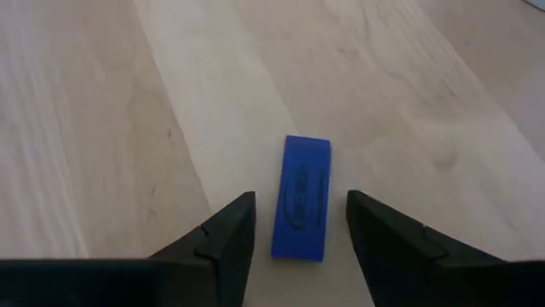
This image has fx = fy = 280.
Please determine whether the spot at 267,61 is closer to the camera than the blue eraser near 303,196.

No.

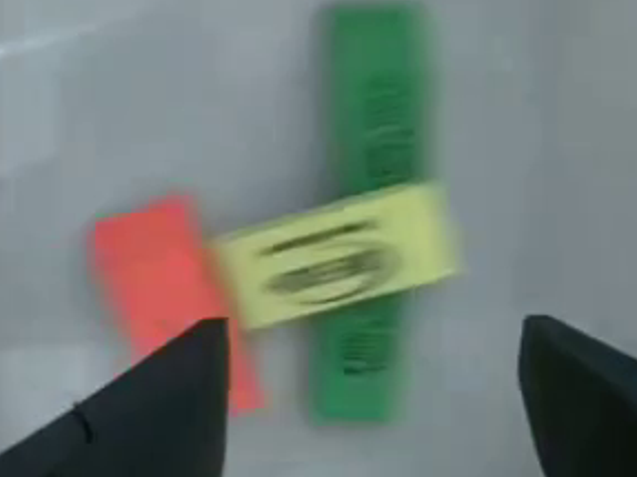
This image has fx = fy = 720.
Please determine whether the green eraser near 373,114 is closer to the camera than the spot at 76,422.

No.

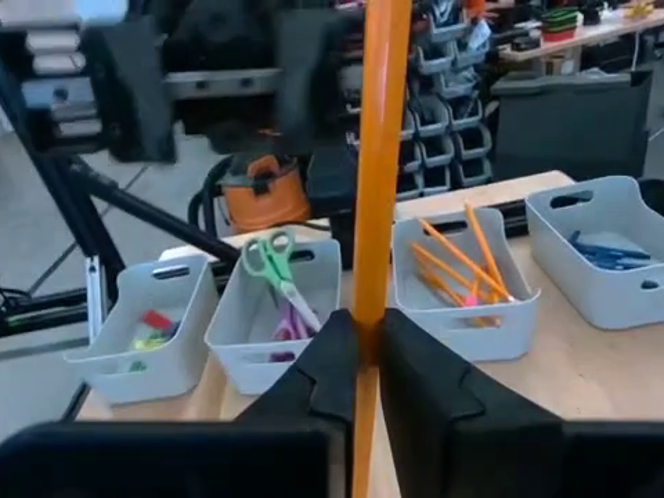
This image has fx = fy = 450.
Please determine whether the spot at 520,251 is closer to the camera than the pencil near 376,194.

No.

